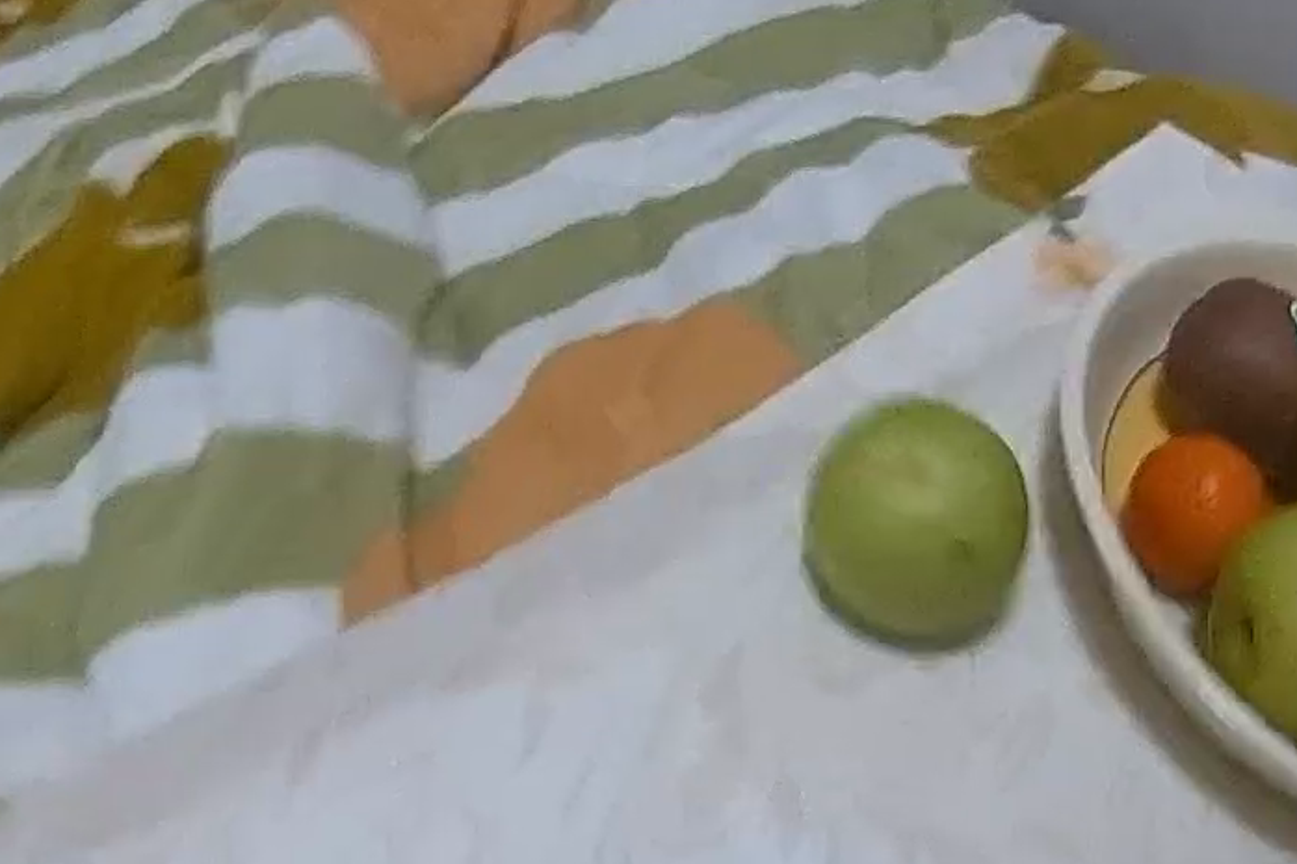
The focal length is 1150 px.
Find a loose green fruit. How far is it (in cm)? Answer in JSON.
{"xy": [917, 523], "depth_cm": 23.7}
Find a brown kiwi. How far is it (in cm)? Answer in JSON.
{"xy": [1247, 365], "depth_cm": 26.1}
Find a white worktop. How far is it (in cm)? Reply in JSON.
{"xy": [643, 838], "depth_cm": 23.5}
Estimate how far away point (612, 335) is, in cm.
53.6
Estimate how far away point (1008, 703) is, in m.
0.253
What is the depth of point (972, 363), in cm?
32.7
